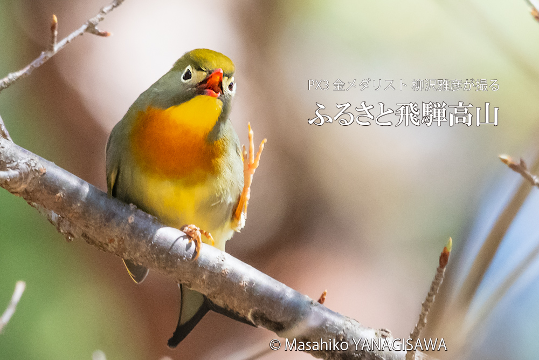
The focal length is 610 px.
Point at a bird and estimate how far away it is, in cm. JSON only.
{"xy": [185, 163], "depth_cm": 23.9}
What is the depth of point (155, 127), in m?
0.24
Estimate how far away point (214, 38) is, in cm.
30.1
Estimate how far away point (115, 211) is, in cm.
21.4
